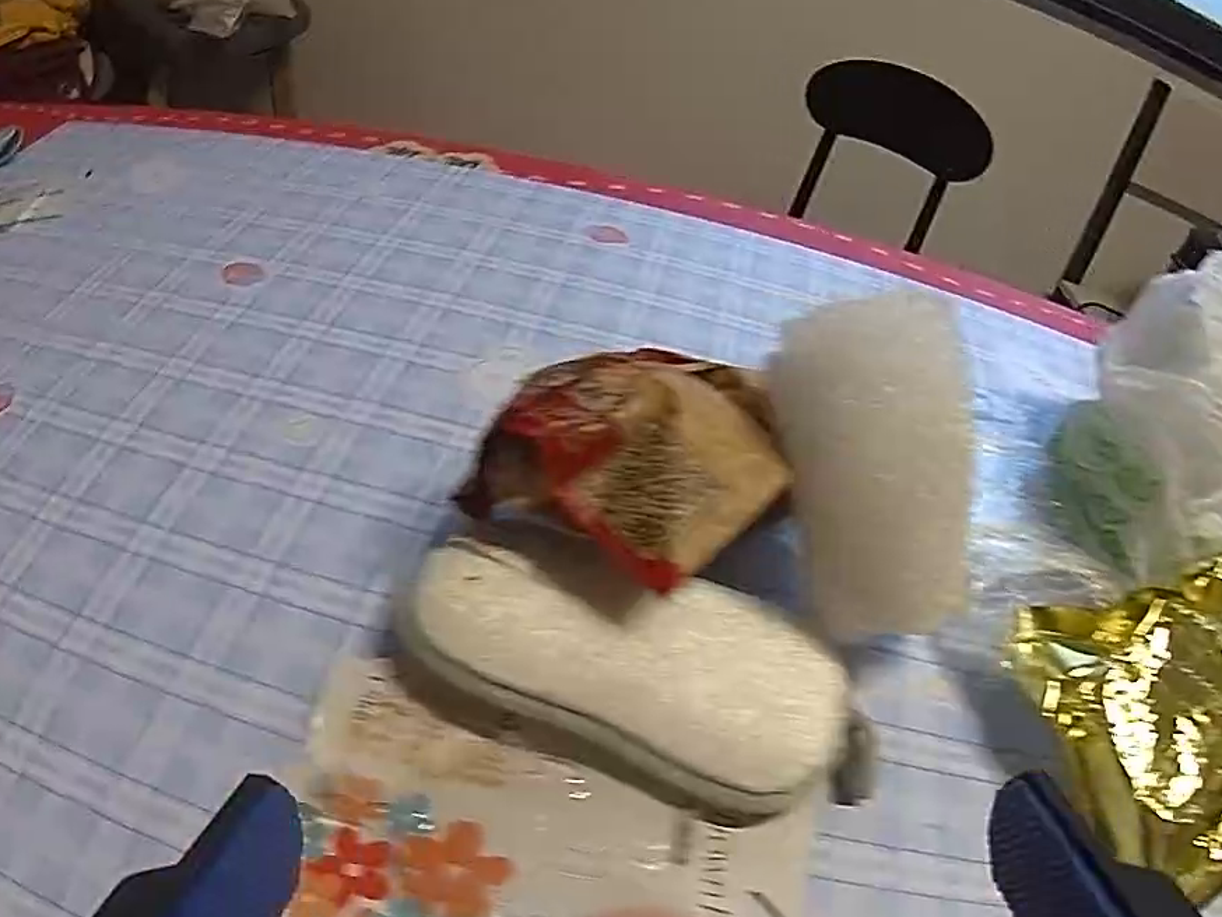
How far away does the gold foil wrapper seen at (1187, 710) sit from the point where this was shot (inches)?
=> 10.5
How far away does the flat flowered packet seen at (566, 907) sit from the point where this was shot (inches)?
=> 9.2
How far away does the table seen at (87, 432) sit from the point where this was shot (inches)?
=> 13.0
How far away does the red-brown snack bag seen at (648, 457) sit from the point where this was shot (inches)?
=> 11.0
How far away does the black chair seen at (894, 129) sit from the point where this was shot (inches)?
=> 37.6
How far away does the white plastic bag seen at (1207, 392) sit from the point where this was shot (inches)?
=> 12.2
